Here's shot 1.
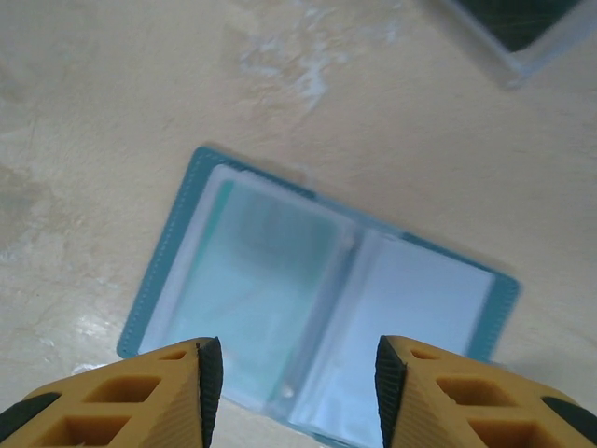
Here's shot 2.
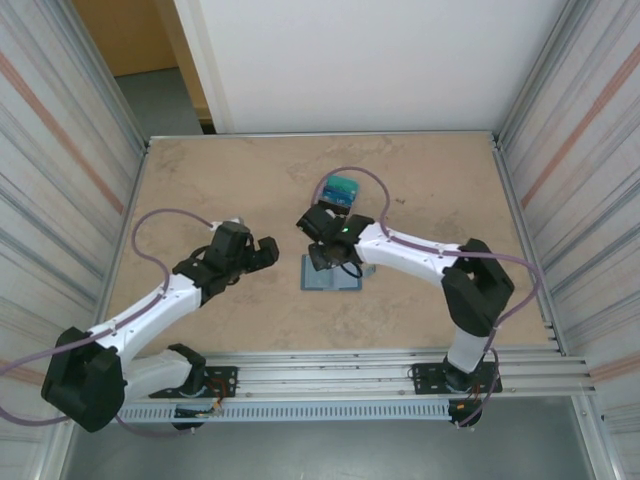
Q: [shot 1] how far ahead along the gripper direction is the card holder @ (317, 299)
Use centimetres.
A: 6.1 cm
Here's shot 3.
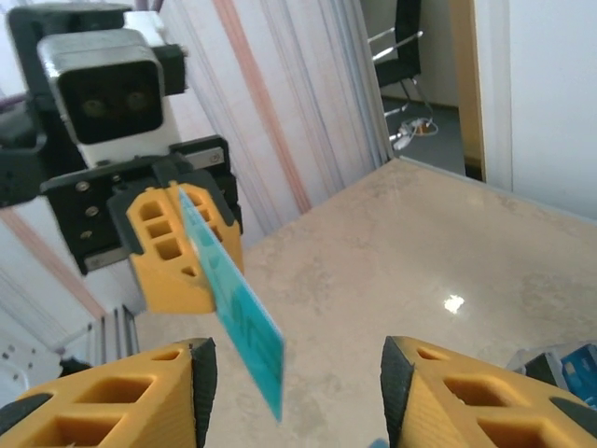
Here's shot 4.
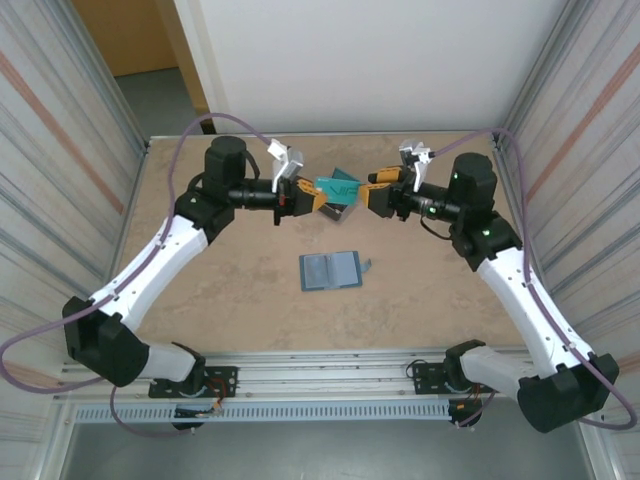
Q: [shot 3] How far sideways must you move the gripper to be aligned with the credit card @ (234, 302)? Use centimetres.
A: left: 2.3 cm
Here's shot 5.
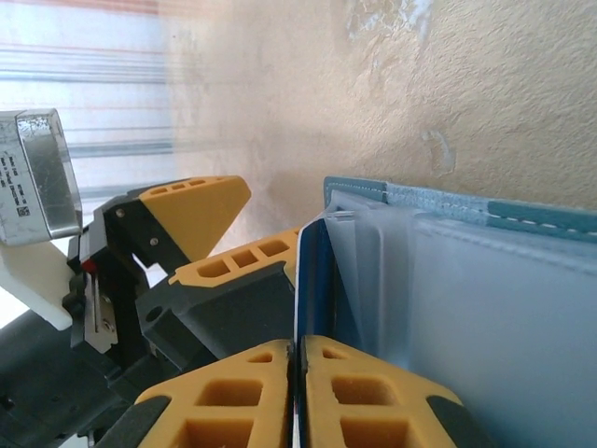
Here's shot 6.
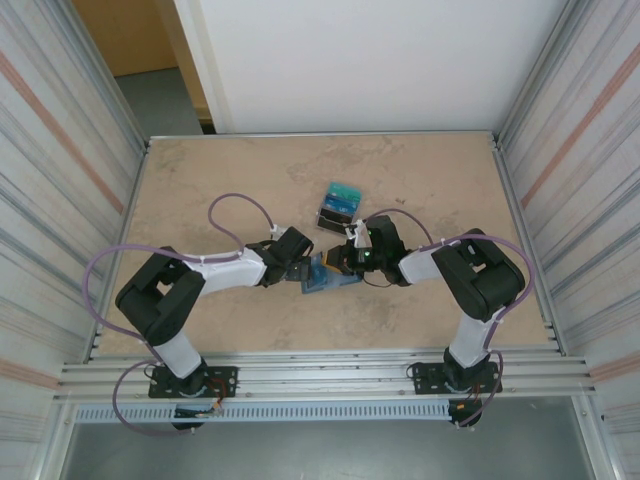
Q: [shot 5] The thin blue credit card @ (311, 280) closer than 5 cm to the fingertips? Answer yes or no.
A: yes
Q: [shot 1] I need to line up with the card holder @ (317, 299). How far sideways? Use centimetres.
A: right: 0.8 cm
